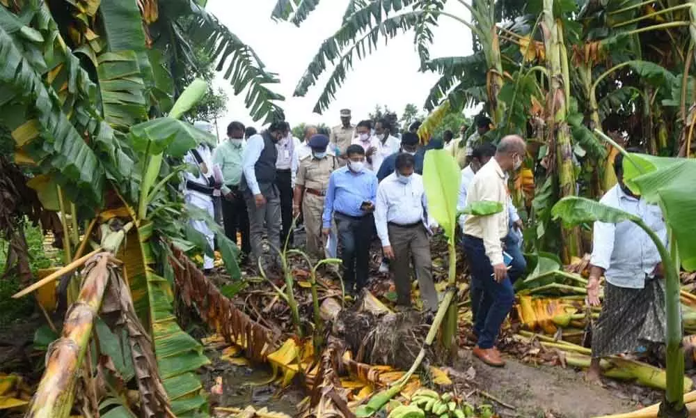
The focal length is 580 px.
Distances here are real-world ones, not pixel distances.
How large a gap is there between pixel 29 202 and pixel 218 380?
81.1 inches

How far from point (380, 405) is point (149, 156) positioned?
2206mm

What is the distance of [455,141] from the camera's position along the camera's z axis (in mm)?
9727

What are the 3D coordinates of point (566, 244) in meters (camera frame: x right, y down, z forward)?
(2.52, 0.40, 6.72)

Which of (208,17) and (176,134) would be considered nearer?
(176,134)

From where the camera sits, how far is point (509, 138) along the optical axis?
15.5 ft

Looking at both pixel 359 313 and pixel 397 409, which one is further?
pixel 359 313

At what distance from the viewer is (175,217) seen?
4.28m

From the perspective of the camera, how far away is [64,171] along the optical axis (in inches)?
122

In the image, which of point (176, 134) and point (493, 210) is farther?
point (493, 210)

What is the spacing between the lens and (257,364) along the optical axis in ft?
17.5

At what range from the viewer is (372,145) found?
9.61m

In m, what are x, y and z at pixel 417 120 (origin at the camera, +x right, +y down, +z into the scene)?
(1.47, -1.87, 12.43)

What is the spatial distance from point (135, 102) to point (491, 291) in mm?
3057

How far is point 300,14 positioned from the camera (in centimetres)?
833

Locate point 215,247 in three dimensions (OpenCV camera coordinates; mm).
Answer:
(-1670, 487, 7359)

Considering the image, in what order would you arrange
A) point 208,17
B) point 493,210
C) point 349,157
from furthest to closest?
point 349,157 > point 208,17 > point 493,210

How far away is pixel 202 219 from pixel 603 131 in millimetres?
7076

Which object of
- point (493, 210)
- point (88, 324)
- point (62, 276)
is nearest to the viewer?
point (88, 324)

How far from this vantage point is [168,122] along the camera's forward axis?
3.29 meters

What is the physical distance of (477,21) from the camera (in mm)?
7723

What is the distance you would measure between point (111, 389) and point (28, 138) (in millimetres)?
1432

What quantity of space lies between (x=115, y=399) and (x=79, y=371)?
3.54ft
